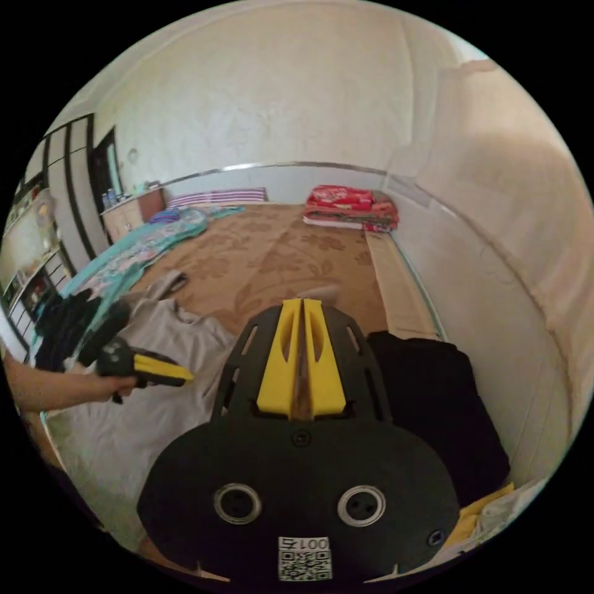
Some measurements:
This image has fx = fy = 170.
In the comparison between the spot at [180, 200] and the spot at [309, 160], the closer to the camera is the spot at [309, 160].
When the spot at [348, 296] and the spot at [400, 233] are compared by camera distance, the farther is the spot at [400, 233].
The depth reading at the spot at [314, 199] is 37.3in.
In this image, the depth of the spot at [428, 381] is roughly 8.9in.
